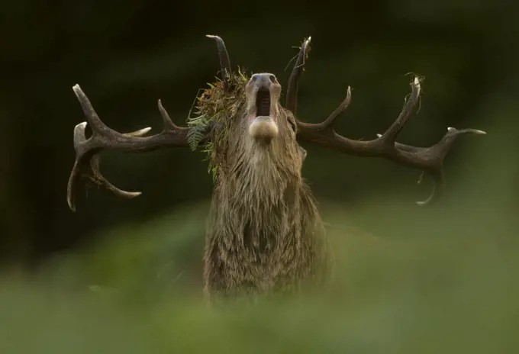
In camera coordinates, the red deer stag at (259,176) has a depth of 2.35 m.
